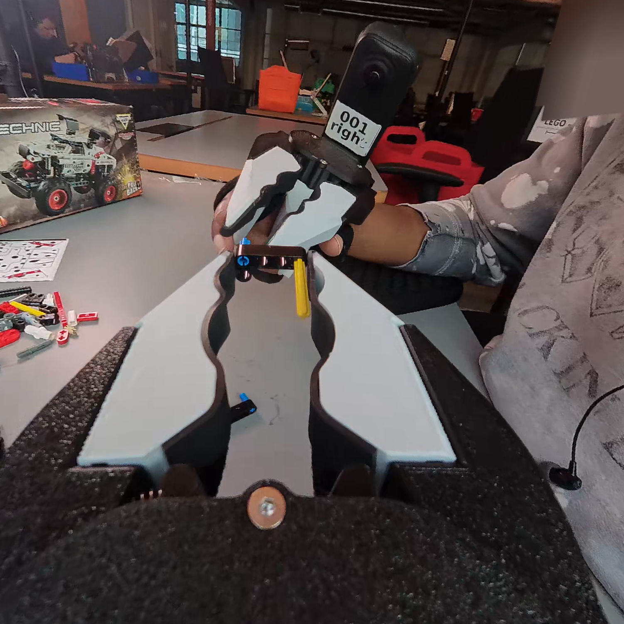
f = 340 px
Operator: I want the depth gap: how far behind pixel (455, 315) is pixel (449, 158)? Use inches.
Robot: 24.0 inches
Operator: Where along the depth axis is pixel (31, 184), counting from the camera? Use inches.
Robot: 15.2 inches
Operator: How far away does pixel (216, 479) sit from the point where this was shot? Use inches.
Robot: 7.9 inches
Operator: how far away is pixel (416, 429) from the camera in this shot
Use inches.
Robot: 2.8 inches
